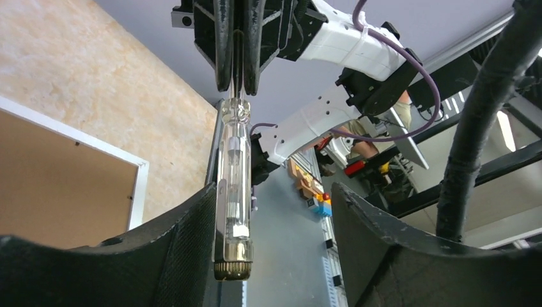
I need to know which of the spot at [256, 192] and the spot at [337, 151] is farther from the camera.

the spot at [337, 151]

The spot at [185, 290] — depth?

95 millimetres

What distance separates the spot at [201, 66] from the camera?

774 millimetres

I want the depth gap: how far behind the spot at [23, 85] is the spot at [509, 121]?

3832 millimetres

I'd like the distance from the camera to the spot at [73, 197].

358 millimetres

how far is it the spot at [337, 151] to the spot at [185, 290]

1528 millimetres

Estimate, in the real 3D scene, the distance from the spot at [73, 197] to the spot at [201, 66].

516 millimetres

